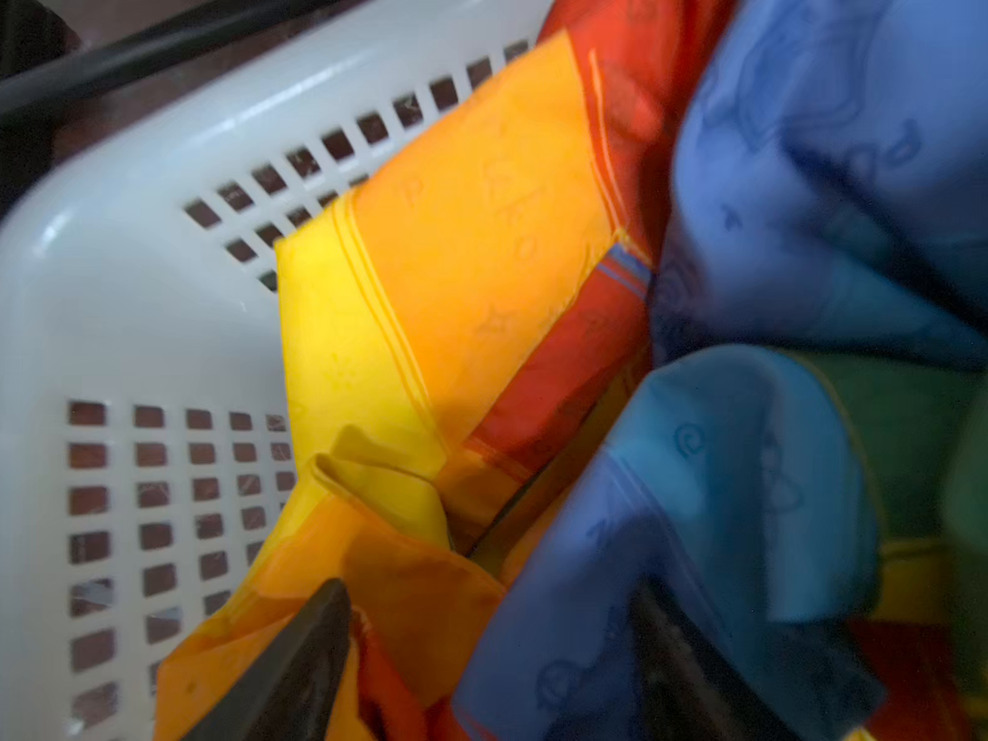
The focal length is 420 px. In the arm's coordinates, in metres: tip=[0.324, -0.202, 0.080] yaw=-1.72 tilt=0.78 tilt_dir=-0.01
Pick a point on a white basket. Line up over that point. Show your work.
White basket: at (116, 312)
Spot straight below the gripper: (494, 603)
Offset right in the image ≈ -0.102 m
Offset up in the image ≈ 0.067 m
Image right, in the arm's axes = (cos(yaw), sin(yaw)) = (cos(-1.72), sin(-1.72)) = (-0.149, -0.989)
Image up, in the arm's axes = (-sin(yaw), cos(yaw)) = (0.989, -0.149)
Move = offset right * image right + offset up * image up = -0.102 * (-0.149, -0.989) + 0.067 * (0.989, -0.149) = (0.081, 0.091) m
Target = tip + move = (0.324, -0.202) + (0.081, 0.091) = (0.405, -0.111) m
Distance to move = sqrt(0.081^2 + 0.091^2) = 0.122 m
Lined up already (within 0.02 m)? 0.122 >= 0.02, so no
